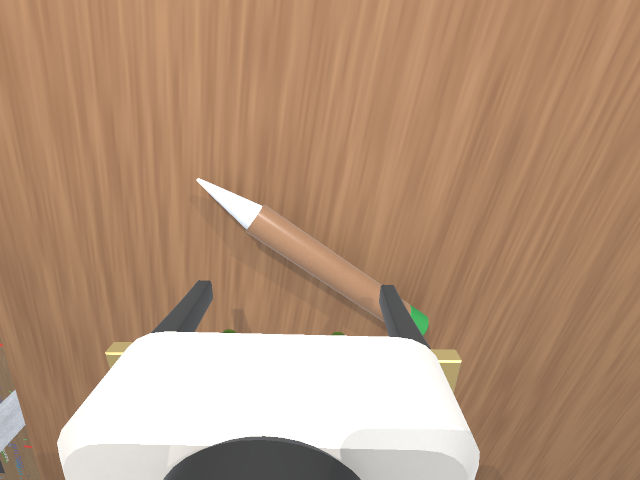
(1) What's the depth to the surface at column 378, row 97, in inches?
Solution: About 5.7in.
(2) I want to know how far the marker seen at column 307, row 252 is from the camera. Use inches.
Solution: About 6.3in.
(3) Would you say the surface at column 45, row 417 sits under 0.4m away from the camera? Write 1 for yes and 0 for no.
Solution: 1
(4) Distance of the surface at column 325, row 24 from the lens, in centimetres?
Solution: About 13.5cm.
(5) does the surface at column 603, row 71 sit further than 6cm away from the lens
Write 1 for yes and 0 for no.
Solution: 1
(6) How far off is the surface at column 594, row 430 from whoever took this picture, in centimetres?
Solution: About 23.2cm.
